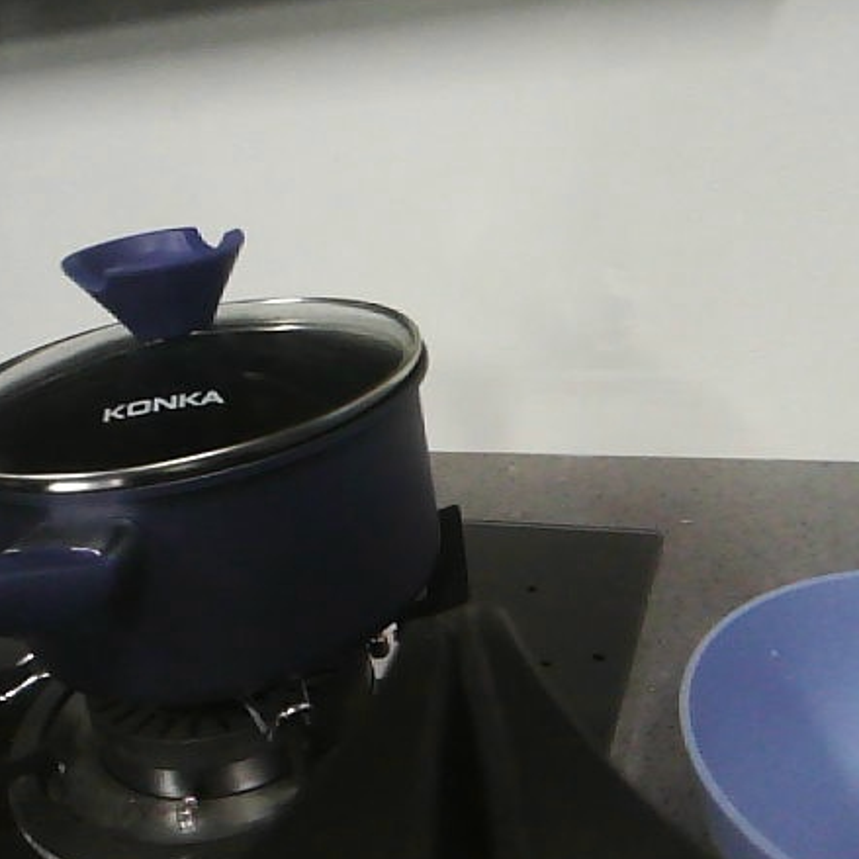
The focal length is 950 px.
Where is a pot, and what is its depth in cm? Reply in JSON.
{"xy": [192, 478], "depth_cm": 26.2}
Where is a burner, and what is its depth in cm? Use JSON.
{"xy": [149, 797], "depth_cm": 34.1}
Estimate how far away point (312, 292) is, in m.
0.612
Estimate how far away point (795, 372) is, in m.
0.560
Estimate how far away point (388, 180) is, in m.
0.573
